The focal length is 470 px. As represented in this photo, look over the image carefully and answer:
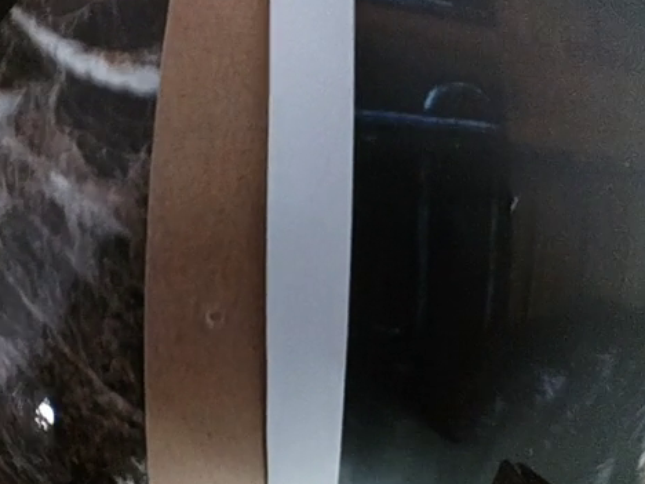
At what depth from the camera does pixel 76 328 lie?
8.4 centimetres

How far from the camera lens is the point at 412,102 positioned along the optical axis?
0.296 ft

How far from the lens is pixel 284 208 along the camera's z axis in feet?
0.284

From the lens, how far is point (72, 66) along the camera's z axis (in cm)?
7.8

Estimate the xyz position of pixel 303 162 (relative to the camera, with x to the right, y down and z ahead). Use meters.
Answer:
(-0.003, -0.015, 0.086)

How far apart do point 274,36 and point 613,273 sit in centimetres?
10.2

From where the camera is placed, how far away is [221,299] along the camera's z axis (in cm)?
8.6

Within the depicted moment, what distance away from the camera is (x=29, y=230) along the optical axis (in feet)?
0.260

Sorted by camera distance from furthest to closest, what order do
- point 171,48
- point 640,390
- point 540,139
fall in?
point 640,390 > point 540,139 > point 171,48

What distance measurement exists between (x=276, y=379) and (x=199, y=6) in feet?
0.240

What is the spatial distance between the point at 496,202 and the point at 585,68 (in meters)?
0.044

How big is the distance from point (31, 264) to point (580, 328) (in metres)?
0.129

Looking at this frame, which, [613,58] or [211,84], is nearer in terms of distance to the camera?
[211,84]

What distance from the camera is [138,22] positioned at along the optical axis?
0.079 metres

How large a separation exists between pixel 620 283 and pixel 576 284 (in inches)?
0.71

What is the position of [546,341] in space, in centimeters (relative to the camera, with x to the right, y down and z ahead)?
(5.6, 2.4, 10.6)

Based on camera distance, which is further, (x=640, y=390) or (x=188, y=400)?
(x=640, y=390)

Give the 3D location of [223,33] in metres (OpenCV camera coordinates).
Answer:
(-0.018, -0.038, 0.080)

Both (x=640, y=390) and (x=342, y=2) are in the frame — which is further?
(x=640, y=390)

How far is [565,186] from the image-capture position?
0.102 meters

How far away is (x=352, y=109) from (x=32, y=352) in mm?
80

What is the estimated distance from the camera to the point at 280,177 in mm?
86

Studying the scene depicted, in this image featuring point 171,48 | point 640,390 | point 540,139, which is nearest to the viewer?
point 171,48
